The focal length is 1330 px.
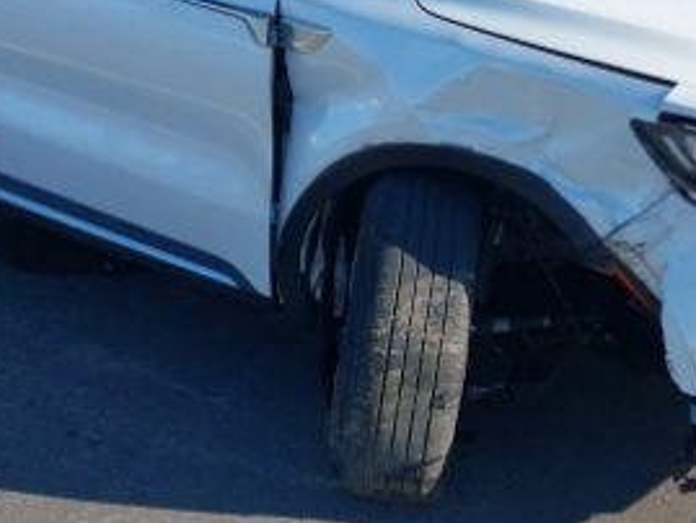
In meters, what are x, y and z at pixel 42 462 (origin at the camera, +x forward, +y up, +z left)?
(3.45, -0.50, 0.77)

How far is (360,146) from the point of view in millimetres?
2983

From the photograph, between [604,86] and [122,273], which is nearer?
[604,86]

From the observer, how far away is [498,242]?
3.08m

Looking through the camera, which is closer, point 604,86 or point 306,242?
point 604,86

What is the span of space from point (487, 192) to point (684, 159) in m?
0.54

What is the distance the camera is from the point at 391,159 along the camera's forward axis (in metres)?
2.94

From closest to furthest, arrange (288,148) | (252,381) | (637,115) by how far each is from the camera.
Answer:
(637,115), (288,148), (252,381)

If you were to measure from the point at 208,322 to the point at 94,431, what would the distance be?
2.19ft

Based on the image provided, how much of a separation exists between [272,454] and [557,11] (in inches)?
54.7

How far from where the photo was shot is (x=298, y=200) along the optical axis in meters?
3.16

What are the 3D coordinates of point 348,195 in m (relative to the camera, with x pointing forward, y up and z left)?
(3.17, 0.16, 0.00)

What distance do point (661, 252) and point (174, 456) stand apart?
4.73 feet

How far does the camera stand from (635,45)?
8.64 ft

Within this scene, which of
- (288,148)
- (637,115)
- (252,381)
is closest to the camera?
(637,115)

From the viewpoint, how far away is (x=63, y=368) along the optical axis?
3897mm

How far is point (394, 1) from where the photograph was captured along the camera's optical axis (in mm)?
2903

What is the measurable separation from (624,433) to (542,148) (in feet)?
3.63

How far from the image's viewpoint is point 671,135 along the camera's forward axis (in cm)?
254

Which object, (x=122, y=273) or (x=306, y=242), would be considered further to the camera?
(x=122, y=273)

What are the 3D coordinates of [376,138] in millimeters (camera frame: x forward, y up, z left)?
(2949, 275, -64)

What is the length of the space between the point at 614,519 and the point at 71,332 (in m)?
1.78

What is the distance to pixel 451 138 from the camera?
2.84 meters
